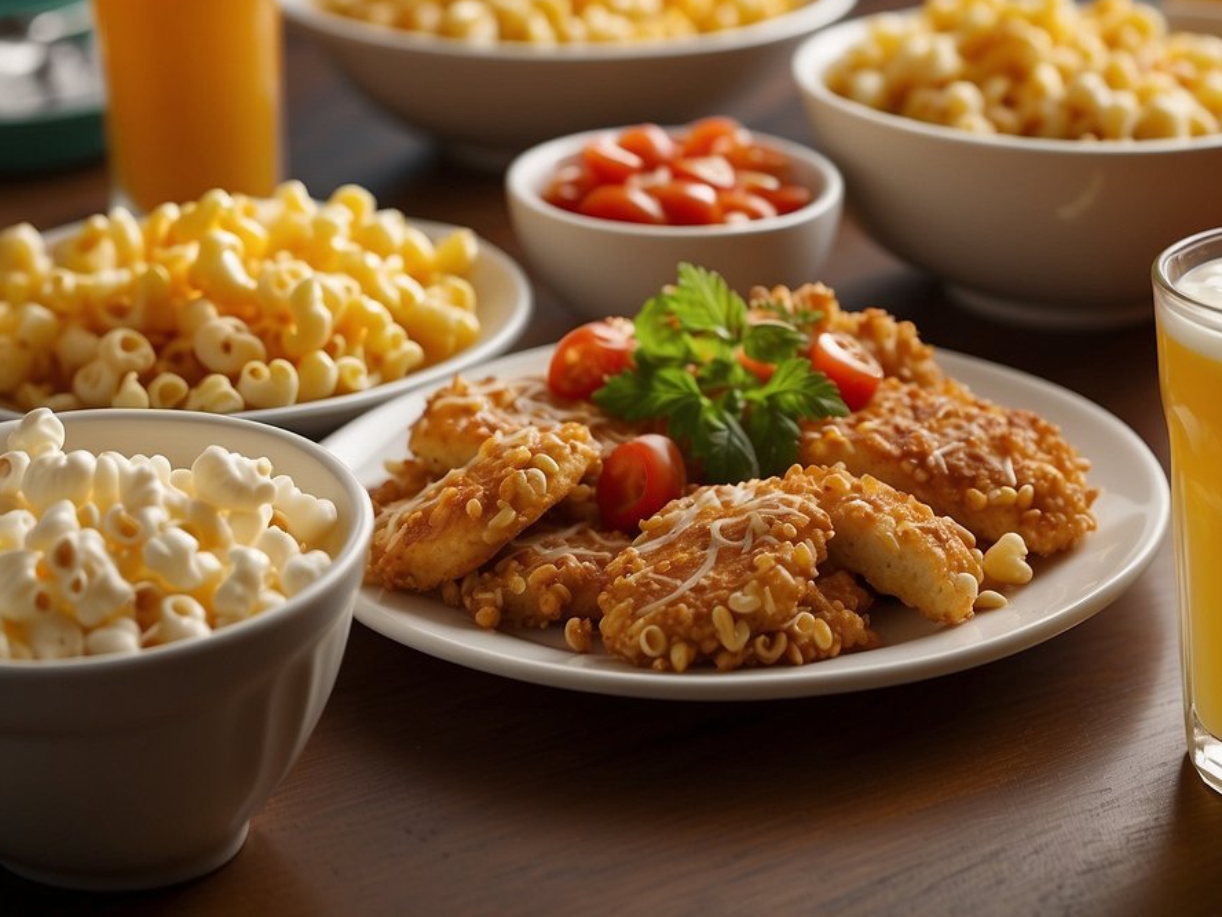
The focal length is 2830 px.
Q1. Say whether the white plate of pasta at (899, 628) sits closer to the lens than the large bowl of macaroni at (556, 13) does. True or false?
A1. true

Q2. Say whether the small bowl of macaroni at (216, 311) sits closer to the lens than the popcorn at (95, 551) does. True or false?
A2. false

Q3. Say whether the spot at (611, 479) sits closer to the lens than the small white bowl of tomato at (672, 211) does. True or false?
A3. true

